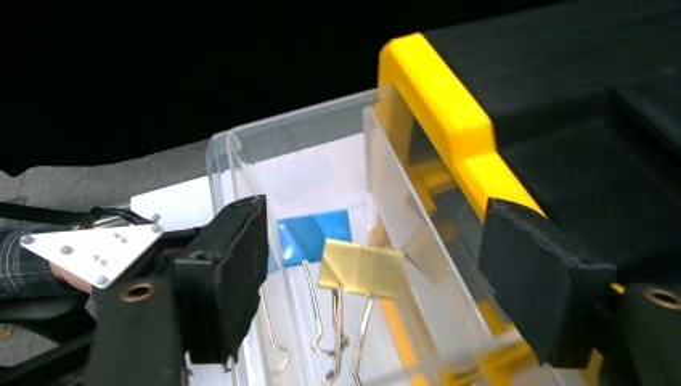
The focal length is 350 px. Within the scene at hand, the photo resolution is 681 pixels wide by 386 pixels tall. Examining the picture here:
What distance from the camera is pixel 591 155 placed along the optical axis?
125 millimetres

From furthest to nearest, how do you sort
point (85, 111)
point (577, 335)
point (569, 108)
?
point (85, 111) → point (569, 108) → point (577, 335)

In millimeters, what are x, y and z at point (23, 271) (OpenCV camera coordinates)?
(-323, 80, 354)

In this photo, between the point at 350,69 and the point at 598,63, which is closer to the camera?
the point at 598,63

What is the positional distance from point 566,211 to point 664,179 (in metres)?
0.038

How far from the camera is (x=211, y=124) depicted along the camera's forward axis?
3.984 feet

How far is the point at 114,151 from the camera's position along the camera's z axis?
1.193 m

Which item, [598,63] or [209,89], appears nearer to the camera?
[598,63]

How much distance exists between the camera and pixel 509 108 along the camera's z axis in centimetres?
12.8

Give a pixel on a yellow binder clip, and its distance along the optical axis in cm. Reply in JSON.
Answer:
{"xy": [362, 269], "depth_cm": 18.7}

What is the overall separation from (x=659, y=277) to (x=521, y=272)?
58 millimetres

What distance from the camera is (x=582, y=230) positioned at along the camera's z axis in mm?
108

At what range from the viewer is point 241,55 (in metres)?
1.020

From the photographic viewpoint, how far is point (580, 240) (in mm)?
106

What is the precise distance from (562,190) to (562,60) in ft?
0.205

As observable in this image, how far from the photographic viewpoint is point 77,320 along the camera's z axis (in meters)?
0.508

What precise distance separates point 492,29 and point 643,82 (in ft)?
0.204

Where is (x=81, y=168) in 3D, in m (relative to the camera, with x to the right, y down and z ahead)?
(-0.954, -0.092, 1.276)

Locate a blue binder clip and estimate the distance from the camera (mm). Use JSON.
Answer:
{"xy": [310, 237], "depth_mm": 200}
